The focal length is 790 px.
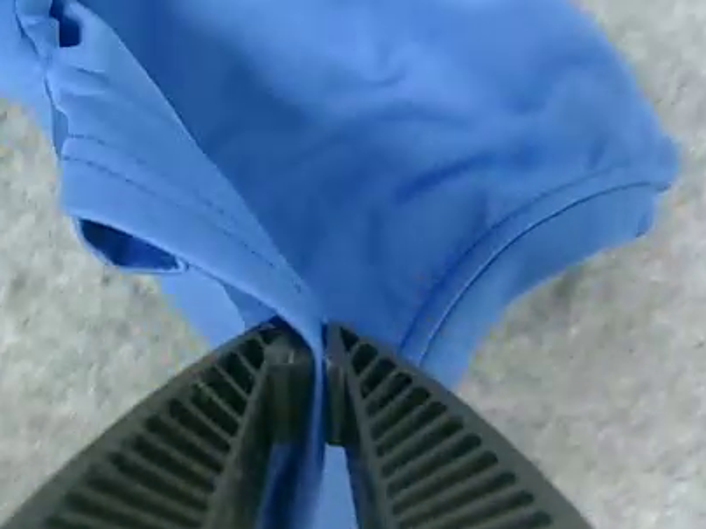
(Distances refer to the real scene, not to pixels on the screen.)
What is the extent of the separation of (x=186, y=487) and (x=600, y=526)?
0.809 ft

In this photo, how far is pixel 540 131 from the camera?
24.7cm

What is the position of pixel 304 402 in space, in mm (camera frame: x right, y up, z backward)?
(-8, -22, -129)

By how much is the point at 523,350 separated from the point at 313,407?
169 mm

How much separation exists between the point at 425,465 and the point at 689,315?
233mm

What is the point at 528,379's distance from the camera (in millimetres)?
288

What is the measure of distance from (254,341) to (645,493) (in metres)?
0.231

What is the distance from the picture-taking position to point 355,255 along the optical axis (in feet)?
0.793

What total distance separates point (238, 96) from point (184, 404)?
14.4 centimetres

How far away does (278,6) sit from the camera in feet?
0.761

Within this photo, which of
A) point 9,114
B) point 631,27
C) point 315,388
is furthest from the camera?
point 631,27

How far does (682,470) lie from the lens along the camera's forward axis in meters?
0.307

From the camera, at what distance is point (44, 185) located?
24.5 cm

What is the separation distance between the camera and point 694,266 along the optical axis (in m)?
0.299

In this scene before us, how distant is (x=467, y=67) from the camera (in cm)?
24.4

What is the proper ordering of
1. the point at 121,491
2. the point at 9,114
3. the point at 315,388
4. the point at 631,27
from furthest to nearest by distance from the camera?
1. the point at 631,27
2. the point at 9,114
3. the point at 315,388
4. the point at 121,491

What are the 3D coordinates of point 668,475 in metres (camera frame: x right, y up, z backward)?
(0.121, -0.081, -0.306)

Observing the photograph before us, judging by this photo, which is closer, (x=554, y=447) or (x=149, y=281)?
(x=149, y=281)

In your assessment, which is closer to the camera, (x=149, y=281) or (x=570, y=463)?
(x=149, y=281)

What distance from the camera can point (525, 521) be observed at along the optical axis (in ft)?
0.295

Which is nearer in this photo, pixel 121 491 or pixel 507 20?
pixel 121 491

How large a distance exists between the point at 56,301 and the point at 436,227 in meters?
0.120

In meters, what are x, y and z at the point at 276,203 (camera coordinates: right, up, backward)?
(-0.023, 0.018, -0.237)
